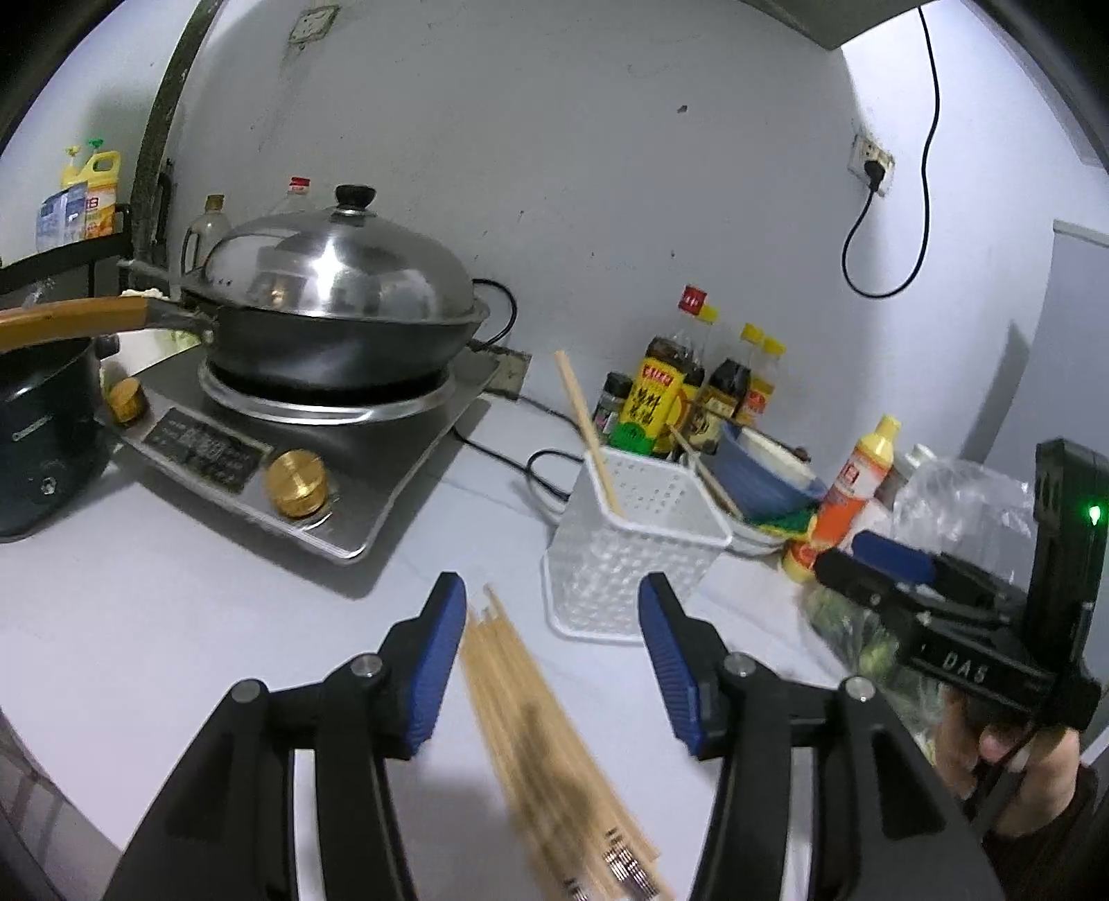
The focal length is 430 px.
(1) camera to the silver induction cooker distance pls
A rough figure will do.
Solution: 25 cm.
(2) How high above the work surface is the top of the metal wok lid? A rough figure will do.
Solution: 25 cm.
